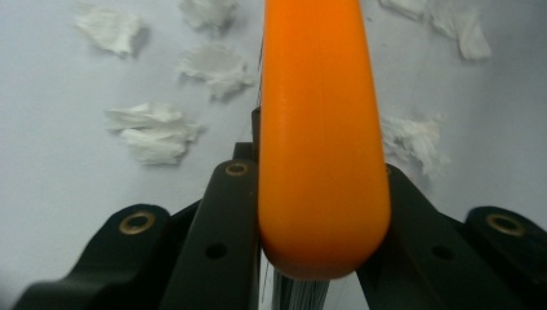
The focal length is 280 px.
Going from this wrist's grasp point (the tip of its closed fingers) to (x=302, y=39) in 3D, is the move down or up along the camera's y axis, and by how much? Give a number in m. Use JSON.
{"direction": "up", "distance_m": 0.026}

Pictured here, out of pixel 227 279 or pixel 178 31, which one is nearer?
pixel 227 279

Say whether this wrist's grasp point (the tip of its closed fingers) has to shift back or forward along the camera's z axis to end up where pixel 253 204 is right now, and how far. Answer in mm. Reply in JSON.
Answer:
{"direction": "back", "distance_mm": 38}

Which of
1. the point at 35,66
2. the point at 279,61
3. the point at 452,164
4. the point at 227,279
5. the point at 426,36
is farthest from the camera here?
the point at 35,66

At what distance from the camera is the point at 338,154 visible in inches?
2.52

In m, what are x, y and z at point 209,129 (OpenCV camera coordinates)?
(-0.043, -0.017, 0.188)

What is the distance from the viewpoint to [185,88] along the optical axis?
19.7cm

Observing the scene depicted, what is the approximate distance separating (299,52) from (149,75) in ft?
0.543

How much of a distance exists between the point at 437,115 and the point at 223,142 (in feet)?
0.456

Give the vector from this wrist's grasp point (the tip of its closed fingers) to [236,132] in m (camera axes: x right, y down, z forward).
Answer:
(-0.029, -0.011, 0.079)

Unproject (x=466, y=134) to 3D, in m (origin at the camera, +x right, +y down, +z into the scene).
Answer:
(0.120, -0.013, 0.173)

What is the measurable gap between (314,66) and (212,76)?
0.137 meters

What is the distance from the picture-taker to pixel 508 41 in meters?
0.185

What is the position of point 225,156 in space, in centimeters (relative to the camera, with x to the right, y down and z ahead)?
(-3.2, 0.1, 18.3)

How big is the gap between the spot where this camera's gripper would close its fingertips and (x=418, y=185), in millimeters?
106

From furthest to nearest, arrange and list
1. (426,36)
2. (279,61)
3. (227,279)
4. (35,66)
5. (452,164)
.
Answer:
1. (35,66)
2. (426,36)
3. (452,164)
4. (279,61)
5. (227,279)

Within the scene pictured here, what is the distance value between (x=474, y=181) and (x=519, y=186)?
0.025 m

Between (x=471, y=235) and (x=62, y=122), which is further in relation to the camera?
(x=62, y=122)

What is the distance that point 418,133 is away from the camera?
17.6 cm

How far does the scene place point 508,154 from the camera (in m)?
0.169

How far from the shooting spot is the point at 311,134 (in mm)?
65

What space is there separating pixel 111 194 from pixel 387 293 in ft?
0.588

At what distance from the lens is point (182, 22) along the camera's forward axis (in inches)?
8.28

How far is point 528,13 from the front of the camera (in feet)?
0.621

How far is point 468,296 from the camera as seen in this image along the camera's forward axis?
0.045 m

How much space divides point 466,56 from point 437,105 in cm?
4.1

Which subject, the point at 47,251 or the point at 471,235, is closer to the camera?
the point at 471,235
